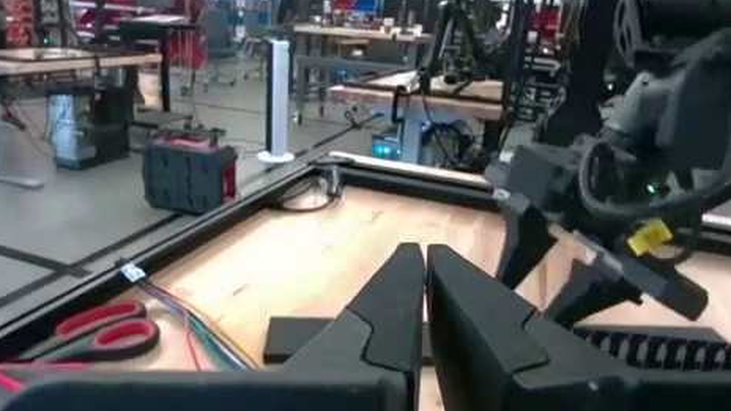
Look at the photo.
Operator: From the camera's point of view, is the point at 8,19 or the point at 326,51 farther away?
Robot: the point at 326,51
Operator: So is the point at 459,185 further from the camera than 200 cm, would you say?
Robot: no
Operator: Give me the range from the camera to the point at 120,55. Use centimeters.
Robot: roughly 376.8 cm
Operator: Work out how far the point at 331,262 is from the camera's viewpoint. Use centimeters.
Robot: roughly 55.9 cm
